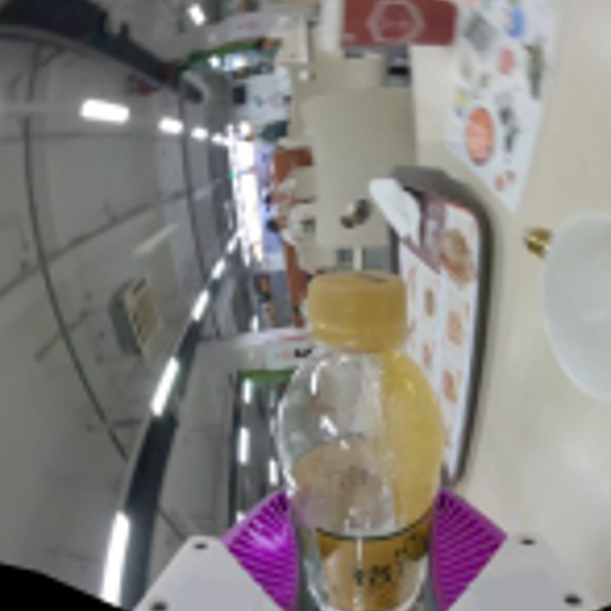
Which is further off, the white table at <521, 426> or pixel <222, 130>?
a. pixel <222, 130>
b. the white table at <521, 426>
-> a. pixel <222, 130>
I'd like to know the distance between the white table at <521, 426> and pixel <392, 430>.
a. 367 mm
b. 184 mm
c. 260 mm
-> c. 260 mm
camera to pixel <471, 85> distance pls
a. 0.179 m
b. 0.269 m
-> b. 0.269 m
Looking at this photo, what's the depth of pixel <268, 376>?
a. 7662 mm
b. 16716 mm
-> a. 7662 mm
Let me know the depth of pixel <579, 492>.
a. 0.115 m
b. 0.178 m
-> b. 0.178 m
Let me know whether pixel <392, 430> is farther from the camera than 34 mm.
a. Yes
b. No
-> a. Yes
